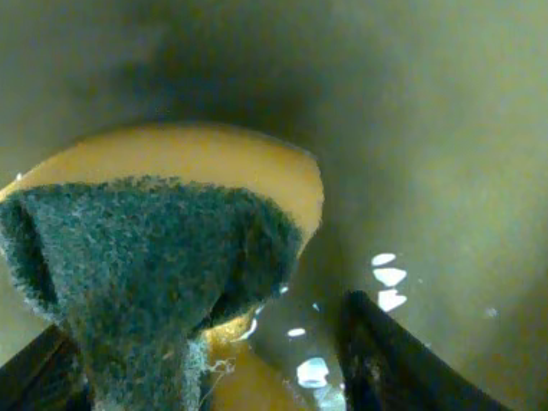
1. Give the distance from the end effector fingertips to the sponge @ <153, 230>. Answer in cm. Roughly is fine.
4
